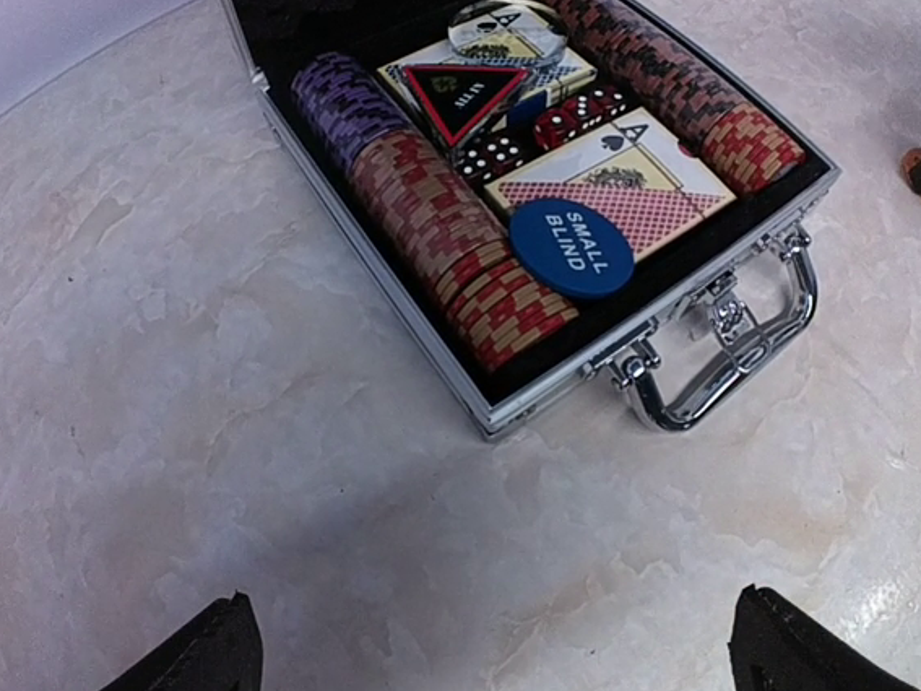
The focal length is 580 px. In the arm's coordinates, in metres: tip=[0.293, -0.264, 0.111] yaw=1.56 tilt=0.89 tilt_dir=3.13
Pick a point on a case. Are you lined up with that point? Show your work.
Case: at (377, 10)
Going straight down, the gripper lands at: (491, 615)
Gap right in the picture ≈ -0.053 m
Gap up in the picture ≈ 0.273 m
Picture right, in the arm's axes = (cos(yaw), sin(yaw)) = (cos(1.56), sin(1.56)) = (0.011, 1.000)
Picture up, in the arm's axes = (-sin(yaw), cos(yaw)) = (-1.000, 0.011)
Move = gap right * picture right + gap up * picture up = -0.053 * (0.011, 1.000) + 0.273 * (-1.000, 0.011) = (-0.274, -0.050) m
Goal = tip + move = (0.293, -0.264) + (-0.274, -0.050) = (0.019, -0.314) m
Length of the move = sqrt((-0.274)^2 + (-0.050)^2) = 0.279 m
Lined up (within 0.02 m)? 0.279 >= 0.02, so no
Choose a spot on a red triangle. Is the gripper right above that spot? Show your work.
Red triangle: at (457, 96)
Going straight down, the gripper lands at: (491, 615)
Gap right in the picture ≈ -0.011 m
Gap up in the picture ≈ 0.208 m
Picture right, in the arm's axes = (cos(yaw), sin(yaw)) = (cos(1.56), sin(1.56)) = (0.011, 1.000)
Picture up, in the arm's axes = (-sin(yaw), cos(yaw)) = (-1.000, 0.011)
Move = gap right * picture right + gap up * picture up = -0.011 * (0.011, 1.000) + 0.208 * (-1.000, 0.011) = (-0.208, -0.009) m
Goal = tip + move = (0.293, -0.264) + (-0.208, -0.009) = (0.085, -0.273) m
Length of the move = sqrt((-0.208)^2 + (-0.009)^2) = 0.208 m
Lined up (within 0.02 m)? 0.208 >= 0.02, so no
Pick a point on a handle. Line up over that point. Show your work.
Handle: at (749, 343)
Going straight down, the gripper lands at: (491, 615)
Gap right in the picture ≈ 0.104 m
Gap up in the picture ≈ 0.095 m
Picture right, in the arm's axes = (cos(yaw), sin(yaw)) = (cos(1.56), sin(1.56)) = (0.011, 1.000)
Picture up, in the arm's axes = (-sin(yaw), cos(yaw)) = (-1.000, 0.011)
Move = gap right * picture right + gap up * picture up = 0.104 * (0.011, 1.000) + 0.095 * (-1.000, 0.011) = (-0.094, 0.105) m
Goal = tip + move = (0.293, -0.264) + (-0.094, 0.105) = (0.199, -0.159) m
Length of the move = sqrt((-0.094)^2 + 0.105^2) = 0.141 m
Lined up before moving (within 0.02 m)? 0.141 >= 0.02, so no
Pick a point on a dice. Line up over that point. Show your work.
Dice: at (557, 127)
Going straight down, the gripper lands at: (491, 615)
Gap right in the picture ≈ 0.035 m
Gap up in the picture ≈ 0.203 m
Picture right, in the arm's axes = (cos(yaw), sin(yaw)) = (cos(1.56), sin(1.56)) = (0.011, 1.000)
Picture up, in the arm's axes = (-sin(yaw), cos(yaw)) = (-1.000, 0.011)
Move = gap right * picture right + gap up * picture up = 0.035 * (0.011, 1.000) + 0.203 * (-1.000, 0.011) = (-0.203, 0.037) m
Goal = tip + move = (0.293, -0.264) + (-0.203, 0.037) = (0.090, -0.227) m
Length of the move = sqrt((-0.203)^2 + 0.037^2) = 0.206 m
Lined up before moving (within 0.02 m)? 0.206 >= 0.02, so no
